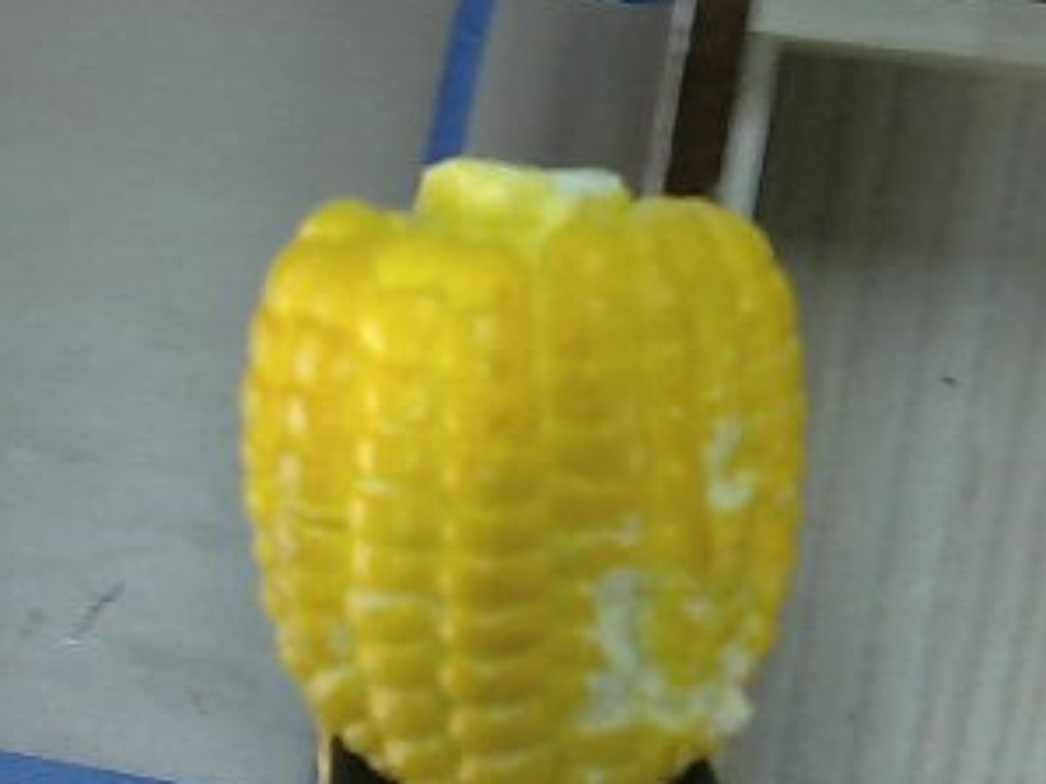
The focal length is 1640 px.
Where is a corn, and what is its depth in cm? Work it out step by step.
Pixel: (529, 404)
Edges: (274, 619), (774, 619)
Apparent size = 774 - 274 = 500 px
Real size: about 4.3 cm
Depth = focal length * real size / apparent size = 1640 * 4.3 / 500 = 14.1 cm
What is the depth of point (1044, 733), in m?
0.43
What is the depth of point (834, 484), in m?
0.44
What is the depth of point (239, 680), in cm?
46.4
